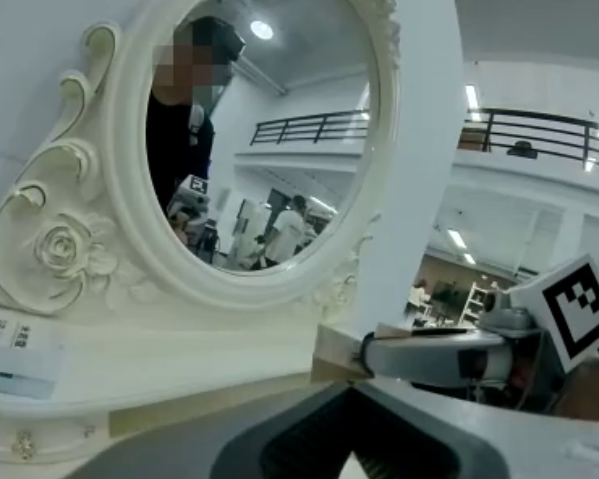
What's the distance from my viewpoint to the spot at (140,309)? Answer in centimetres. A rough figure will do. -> That's 29 centimetres.
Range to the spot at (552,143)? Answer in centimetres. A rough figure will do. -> 203 centimetres.
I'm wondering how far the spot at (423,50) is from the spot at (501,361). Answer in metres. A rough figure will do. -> Looks like 0.82 metres.
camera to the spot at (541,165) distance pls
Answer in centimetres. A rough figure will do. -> Around 184 centimetres.
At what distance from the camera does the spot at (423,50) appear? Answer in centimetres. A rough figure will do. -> 57 centimetres, roughly.
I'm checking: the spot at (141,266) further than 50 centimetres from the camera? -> No
